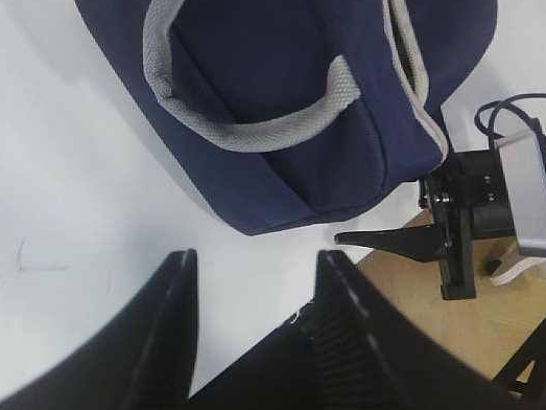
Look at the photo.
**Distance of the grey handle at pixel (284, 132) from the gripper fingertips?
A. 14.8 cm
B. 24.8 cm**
A

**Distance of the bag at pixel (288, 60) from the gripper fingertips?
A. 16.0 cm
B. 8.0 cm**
A

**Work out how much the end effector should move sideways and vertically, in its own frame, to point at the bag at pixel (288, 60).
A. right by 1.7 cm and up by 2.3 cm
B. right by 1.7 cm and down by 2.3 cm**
A

